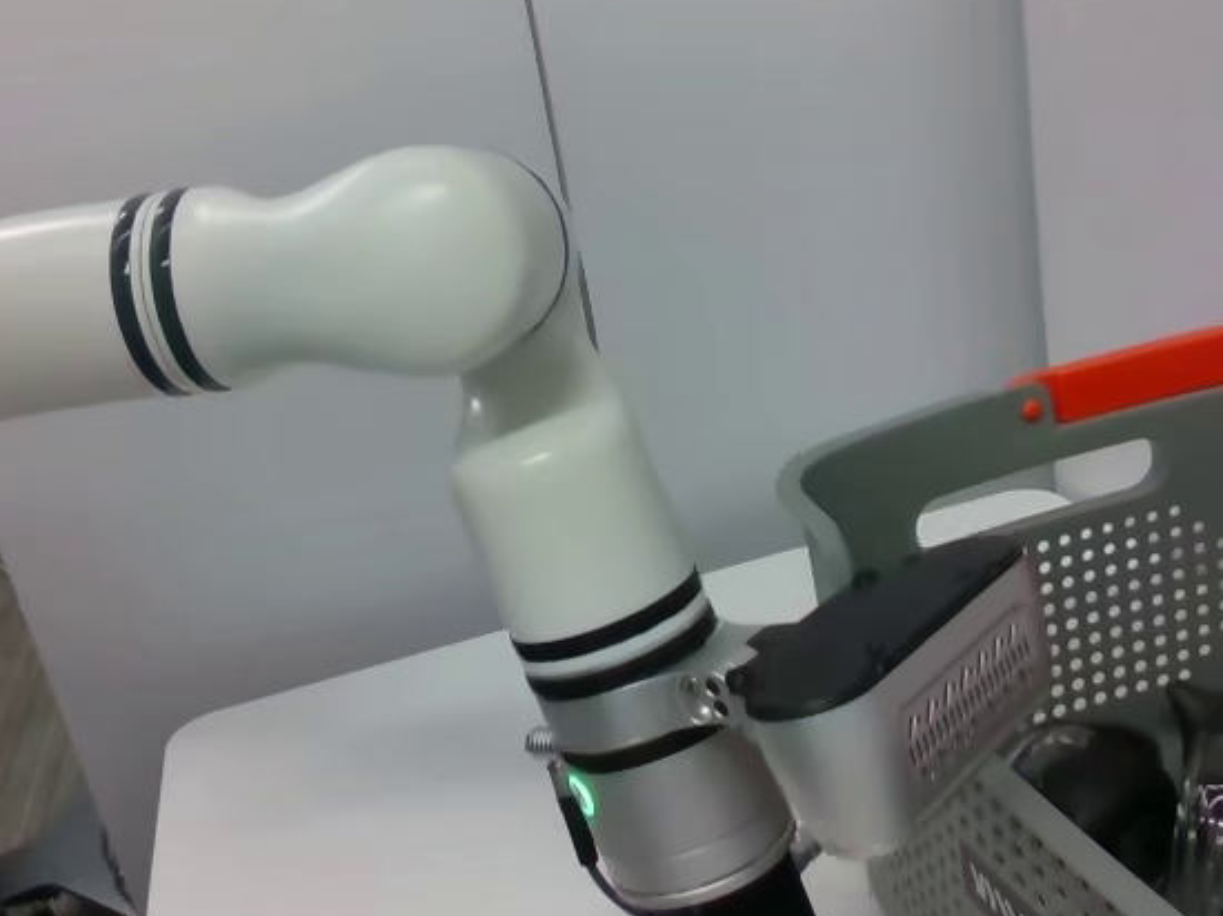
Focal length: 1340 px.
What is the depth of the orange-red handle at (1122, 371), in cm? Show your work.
Actual size ≈ 2.4 cm
Edges: (1118, 351), (1131, 405)
Apparent size = sqrt((1131 - 1118)^2 + (405 - 351)^2) = 56 px
Depth = focal length * actual size / apparent size = 1340 * 2.4 / 56 = 57.4 cm
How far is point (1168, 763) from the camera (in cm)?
58.5
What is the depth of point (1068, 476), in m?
0.89
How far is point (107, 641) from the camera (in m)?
0.87
